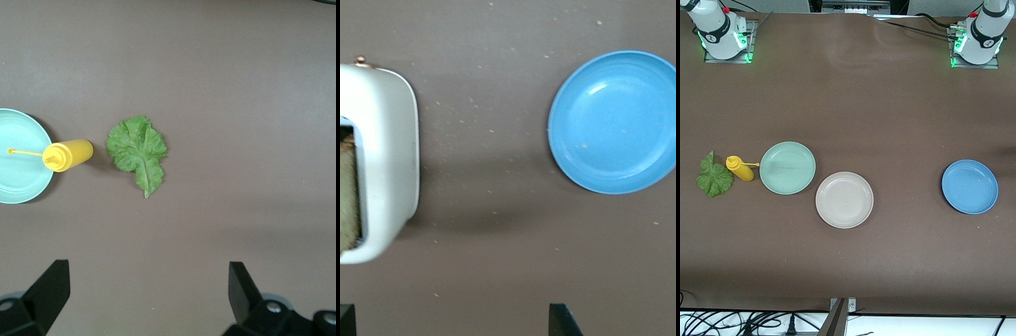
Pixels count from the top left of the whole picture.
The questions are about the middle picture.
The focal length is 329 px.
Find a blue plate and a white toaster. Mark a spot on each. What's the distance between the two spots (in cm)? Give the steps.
Blue plate: at (622, 122), depth ≈ 47.0 cm
White toaster: at (391, 157), depth ≈ 35.8 cm
Gap in the image plane ≈ 31.0 cm
Depth gap = 47.0 − 35.8 = 11.2 cm
Total distance = √(gap in the image plane² + depth gap²) = √(31.0² + 11.2²) = 33.0 cm
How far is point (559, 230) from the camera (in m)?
0.527
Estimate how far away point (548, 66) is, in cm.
46.1
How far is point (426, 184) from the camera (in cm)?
51.5
